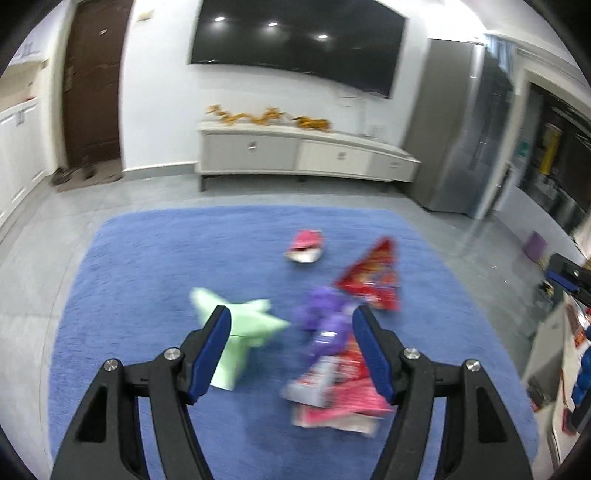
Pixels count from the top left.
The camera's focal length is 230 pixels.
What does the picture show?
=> A robot gripper is over a mat scattered with colourful wrappers and a star-shaped item, in a room with a wall-mounted TV and a low cabinet.
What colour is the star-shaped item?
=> Light green
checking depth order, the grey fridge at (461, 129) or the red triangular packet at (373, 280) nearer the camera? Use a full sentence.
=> Between the grey fridge at (461, 129) and the red triangular packet at (373, 280), the one more in the foreground is the red triangular packet.
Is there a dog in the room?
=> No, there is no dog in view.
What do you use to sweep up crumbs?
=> A broom and dustpan
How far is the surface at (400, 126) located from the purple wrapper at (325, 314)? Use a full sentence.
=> The real-world distance between the surface at (400, 126) and the purple wrapper at (325, 314) is approximately 2249 millimeters.
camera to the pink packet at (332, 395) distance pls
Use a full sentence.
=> The scene depth at the pink packet at (332, 395) is 142 millimeters.
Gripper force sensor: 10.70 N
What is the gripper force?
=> The gripper force is 10.70 N.
